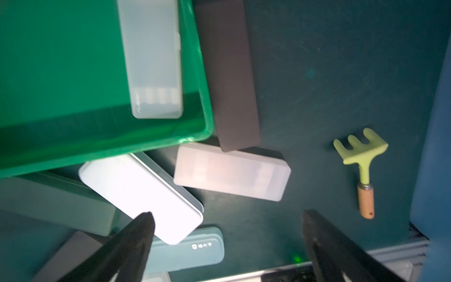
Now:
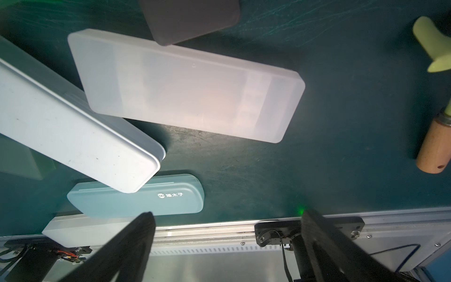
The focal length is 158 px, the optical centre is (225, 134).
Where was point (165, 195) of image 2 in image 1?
[198, 246]
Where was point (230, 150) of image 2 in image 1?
[247, 207]
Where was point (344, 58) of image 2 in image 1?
[307, 155]
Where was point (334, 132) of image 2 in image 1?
[309, 193]
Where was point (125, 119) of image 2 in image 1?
[184, 187]
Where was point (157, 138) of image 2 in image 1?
[200, 199]
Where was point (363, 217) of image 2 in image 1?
hidden
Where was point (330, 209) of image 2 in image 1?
hidden
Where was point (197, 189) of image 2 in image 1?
[221, 239]
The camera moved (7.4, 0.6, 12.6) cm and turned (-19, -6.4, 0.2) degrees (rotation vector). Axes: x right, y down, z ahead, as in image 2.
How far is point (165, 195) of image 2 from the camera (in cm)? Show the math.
In image 1: (198, 246)
Lens distortion: small, but non-square pixels can throw off triangulation
Depth ≈ 23.9 cm
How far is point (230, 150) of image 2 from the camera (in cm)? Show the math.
In image 1: (247, 207)
Lens distortion: small, but non-square pixels can throw off triangulation
Depth ≈ 21.0 cm
